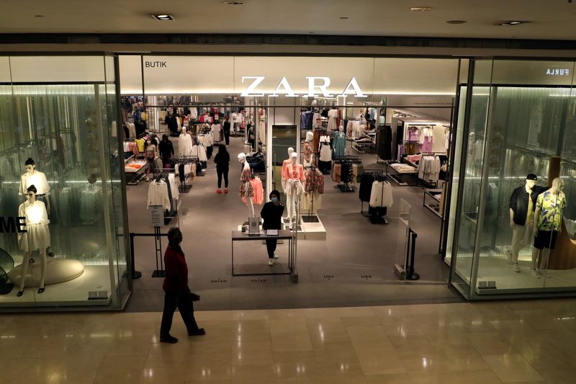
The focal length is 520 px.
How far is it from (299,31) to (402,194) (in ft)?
26.3

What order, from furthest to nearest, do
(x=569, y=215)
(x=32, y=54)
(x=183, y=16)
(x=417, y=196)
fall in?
(x=417, y=196) → (x=569, y=215) → (x=32, y=54) → (x=183, y=16)

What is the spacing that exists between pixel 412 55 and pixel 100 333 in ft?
19.0

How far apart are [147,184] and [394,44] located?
898cm

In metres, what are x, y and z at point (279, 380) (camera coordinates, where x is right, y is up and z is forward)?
(-0.09, -2.02, 5.62)

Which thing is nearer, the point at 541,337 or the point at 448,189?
the point at 541,337

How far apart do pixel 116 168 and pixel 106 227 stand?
0.83 meters

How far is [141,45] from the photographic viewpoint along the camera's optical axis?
7430 millimetres

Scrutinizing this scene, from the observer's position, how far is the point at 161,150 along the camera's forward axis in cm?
1526

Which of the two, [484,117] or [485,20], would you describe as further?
[484,117]

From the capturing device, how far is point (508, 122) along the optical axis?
7391 mm

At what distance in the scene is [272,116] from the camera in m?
11.0

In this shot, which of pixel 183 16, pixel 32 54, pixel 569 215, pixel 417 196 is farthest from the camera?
pixel 417 196

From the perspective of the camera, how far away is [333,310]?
7246 mm

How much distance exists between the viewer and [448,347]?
249 inches

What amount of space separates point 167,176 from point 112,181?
182 inches

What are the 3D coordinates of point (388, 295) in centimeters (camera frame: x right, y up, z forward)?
(150, -153, 779)

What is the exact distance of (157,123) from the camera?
22.7 metres

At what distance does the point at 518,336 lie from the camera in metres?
6.63

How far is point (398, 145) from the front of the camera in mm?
16844

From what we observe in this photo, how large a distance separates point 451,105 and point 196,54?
13.5 feet

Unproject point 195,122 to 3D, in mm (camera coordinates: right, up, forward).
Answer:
(-3773, 2819, 21312)
